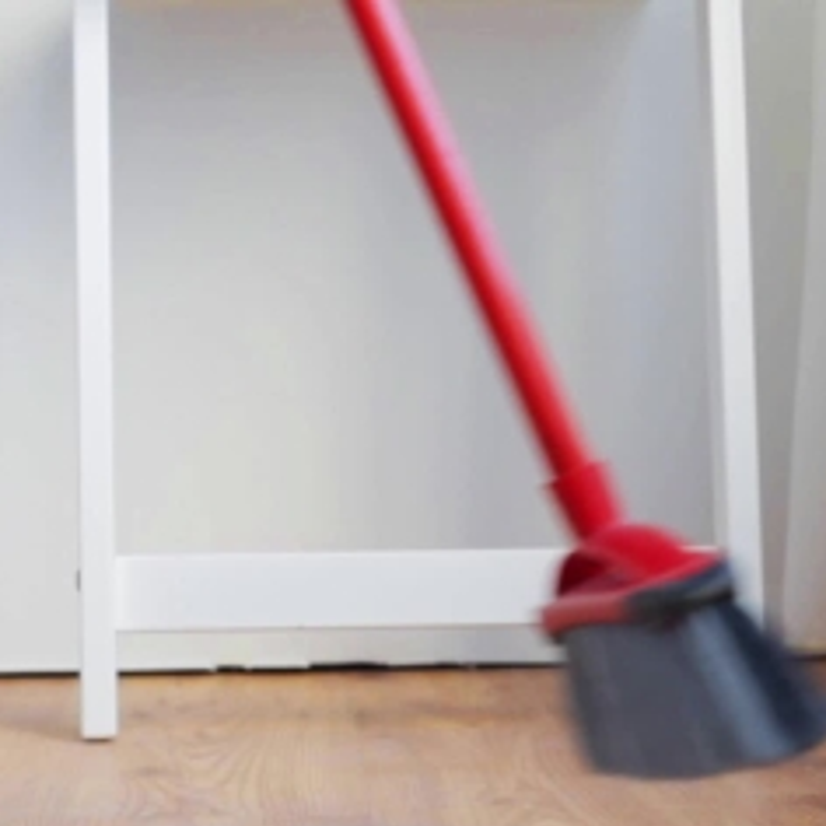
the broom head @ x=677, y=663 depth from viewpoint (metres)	1.72
